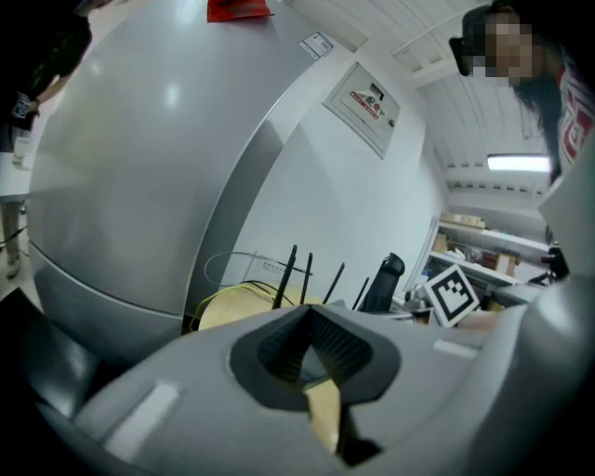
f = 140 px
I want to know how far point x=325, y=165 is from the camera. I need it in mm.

597 mm

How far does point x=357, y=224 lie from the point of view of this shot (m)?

0.720 m

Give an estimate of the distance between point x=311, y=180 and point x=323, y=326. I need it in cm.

59.2 cm

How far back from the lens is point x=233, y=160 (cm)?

21.8 cm

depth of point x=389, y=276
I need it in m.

1.033 m

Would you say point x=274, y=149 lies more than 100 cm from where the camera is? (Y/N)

N

